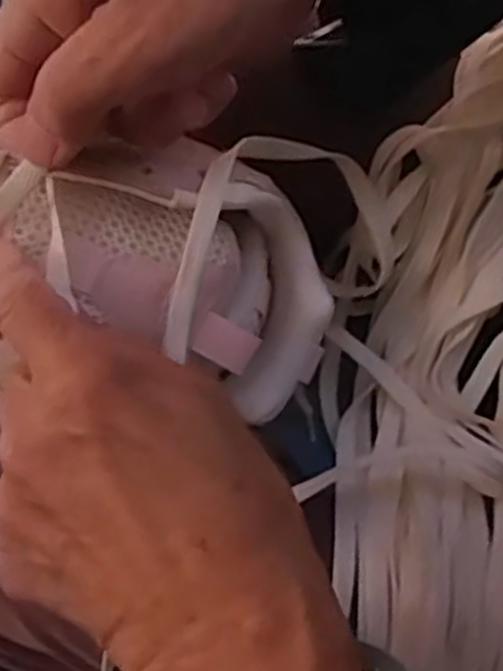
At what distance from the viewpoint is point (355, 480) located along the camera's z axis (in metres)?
0.33

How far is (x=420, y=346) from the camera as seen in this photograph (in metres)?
0.35

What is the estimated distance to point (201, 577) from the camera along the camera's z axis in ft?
0.64

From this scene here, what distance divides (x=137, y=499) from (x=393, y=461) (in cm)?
15.9

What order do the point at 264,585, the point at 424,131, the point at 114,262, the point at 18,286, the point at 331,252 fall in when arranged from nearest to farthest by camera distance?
the point at 264,585
the point at 18,286
the point at 114,262
the point at 424,131
the point at 331,252

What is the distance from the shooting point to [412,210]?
339 mm

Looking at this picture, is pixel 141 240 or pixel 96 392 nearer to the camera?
pixel 96 392

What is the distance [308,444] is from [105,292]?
0.13 metres

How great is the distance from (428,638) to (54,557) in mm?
169

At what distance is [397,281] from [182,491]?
0.595 feet

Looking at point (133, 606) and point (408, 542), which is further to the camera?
point (408, 542)

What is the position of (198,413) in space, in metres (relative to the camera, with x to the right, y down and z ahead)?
(-0.014, 0.021, 0.213)

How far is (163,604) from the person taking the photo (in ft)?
0.65

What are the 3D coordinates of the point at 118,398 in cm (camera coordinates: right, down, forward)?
(-3.4, 1.6, 20.4)

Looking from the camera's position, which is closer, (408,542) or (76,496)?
(76,496)

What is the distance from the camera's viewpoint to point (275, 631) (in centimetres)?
19.4

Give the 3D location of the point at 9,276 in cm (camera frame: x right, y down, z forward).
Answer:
(-7.3, -1.8, 23.6)

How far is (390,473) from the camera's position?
1.078 feet

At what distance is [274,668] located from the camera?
19.1 cm

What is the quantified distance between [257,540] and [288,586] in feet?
0.04

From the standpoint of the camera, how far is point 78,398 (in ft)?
0.66

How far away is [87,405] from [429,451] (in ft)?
0.58

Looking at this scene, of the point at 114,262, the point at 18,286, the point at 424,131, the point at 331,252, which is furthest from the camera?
the point at 331,252
